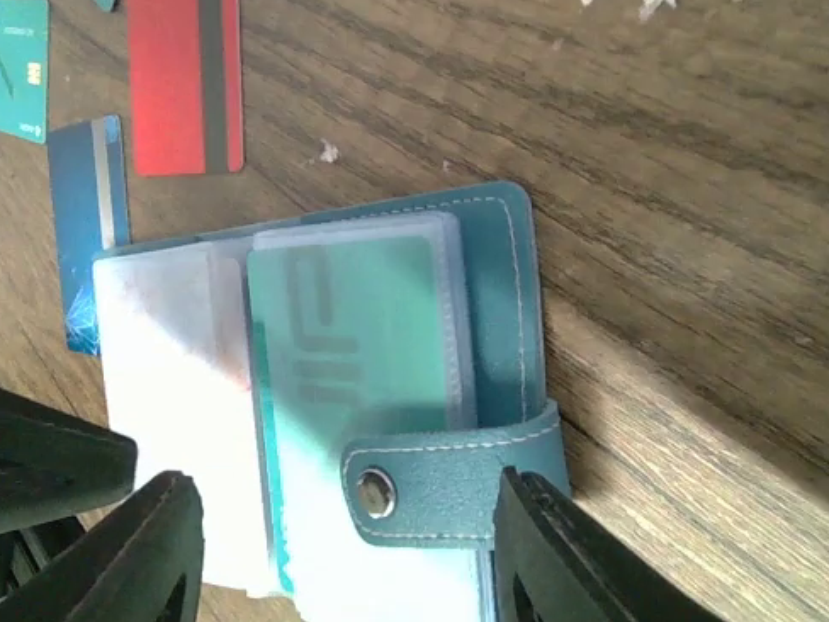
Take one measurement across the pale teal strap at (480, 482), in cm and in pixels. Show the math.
True size ~ 4.3 cm
Edge pixels: (350, 509), (565, 465)
Apparent size = sqrt((565 - 350)**2 + (509 - 465)**2) = 219 px
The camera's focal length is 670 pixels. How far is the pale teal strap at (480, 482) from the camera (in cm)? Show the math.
Depth = focal length * true size / apparent size = 670 * 4.3 / 219 = 13.2 cm
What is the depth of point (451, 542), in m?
0.121
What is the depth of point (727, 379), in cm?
10.7
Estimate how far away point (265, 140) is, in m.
0.174
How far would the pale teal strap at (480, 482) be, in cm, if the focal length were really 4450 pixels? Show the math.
Depth = focal length * true size / apparent size = 4450 * 4.3 / 219 = 87.4 cm
